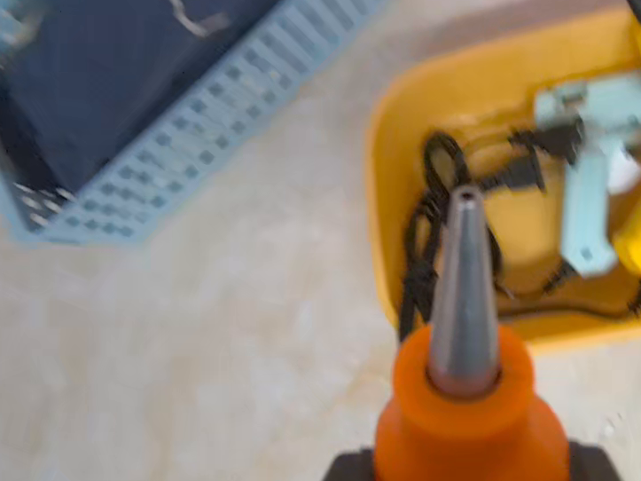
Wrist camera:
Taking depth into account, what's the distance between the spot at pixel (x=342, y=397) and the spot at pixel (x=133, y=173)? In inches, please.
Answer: 7.4in.
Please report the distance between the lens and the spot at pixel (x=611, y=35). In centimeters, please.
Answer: 31.4cm.
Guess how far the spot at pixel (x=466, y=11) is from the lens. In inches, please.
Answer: 15.8in.
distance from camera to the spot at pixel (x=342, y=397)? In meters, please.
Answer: 0.404m.
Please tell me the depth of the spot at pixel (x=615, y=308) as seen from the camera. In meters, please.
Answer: 0.334m.
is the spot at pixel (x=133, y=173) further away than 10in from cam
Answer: Yes.
